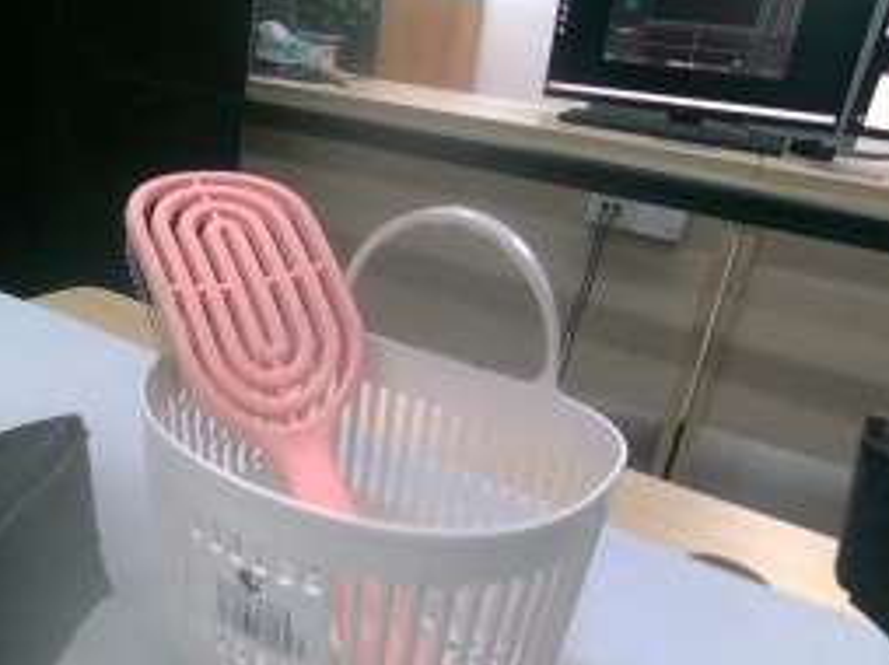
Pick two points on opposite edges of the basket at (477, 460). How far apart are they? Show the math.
Actual size: about 15.8 cm
Edges: (166, 614), (593, 413)
Apparent size = sqrt((593 - 166)^2 + (614 - 413)^2) = 472 px
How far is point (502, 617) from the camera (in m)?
0.21
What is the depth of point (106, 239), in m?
1.32
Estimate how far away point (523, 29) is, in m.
2.83
